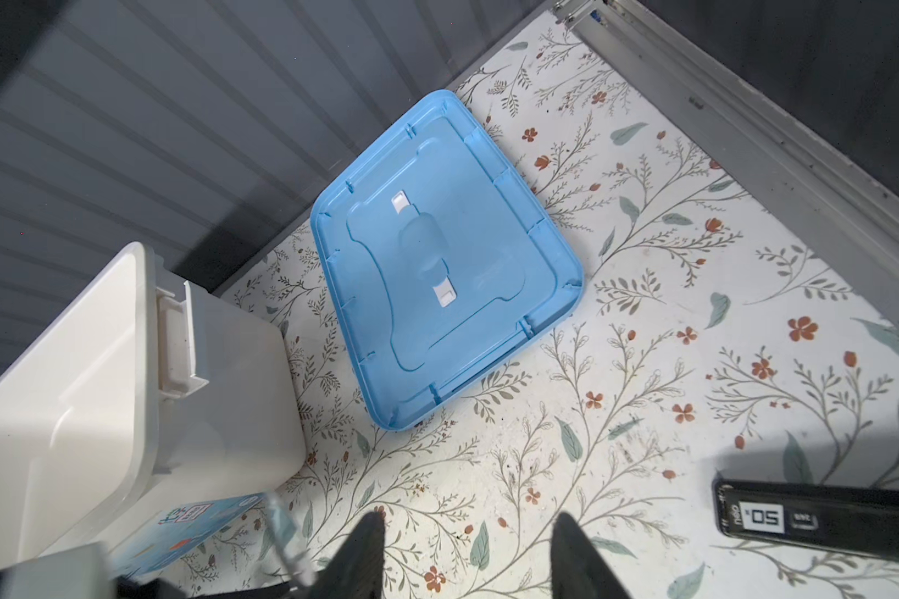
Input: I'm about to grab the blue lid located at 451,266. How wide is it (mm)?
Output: 253
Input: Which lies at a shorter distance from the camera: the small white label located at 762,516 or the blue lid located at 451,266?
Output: small white label
